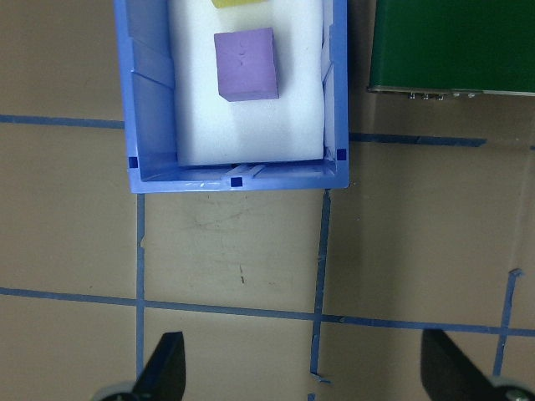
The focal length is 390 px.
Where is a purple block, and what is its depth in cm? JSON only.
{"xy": [244, 52], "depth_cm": 38.3}
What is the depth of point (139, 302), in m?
0.54
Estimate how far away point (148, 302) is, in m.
0.54
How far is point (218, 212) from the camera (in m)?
0.51
